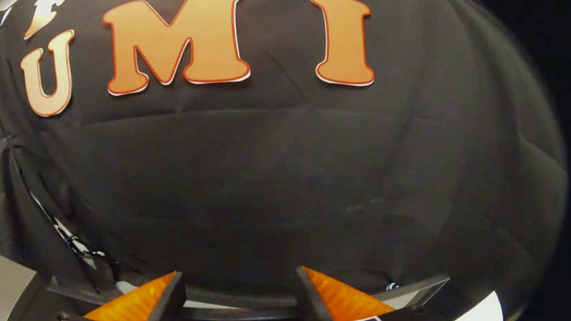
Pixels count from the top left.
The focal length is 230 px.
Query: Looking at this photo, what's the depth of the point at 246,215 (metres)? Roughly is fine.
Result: 0.65 m
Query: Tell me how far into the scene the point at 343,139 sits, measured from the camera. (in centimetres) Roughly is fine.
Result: 60 cm
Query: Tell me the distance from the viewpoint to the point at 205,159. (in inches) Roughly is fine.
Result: 23 in
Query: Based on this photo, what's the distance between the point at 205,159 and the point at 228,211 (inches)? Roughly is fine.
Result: 8 in
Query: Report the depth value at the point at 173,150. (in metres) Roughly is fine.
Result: 0.55 m
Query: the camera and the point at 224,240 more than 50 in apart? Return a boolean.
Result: false
